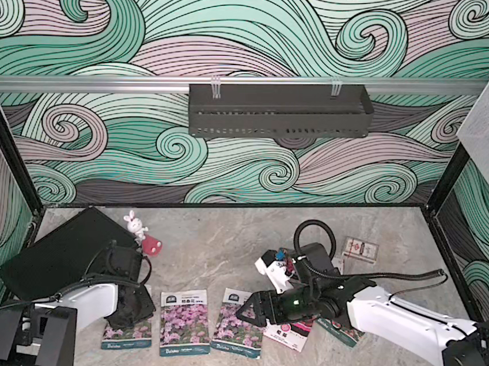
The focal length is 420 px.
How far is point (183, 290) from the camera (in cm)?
104.8
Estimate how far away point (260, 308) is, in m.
0.79
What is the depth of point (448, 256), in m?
1.18
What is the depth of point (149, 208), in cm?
124.1
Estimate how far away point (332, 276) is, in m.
0.72
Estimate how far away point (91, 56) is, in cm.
94.1
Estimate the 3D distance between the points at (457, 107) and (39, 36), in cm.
99.1
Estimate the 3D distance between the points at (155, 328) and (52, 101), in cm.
60.6
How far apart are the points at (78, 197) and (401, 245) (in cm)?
94.0
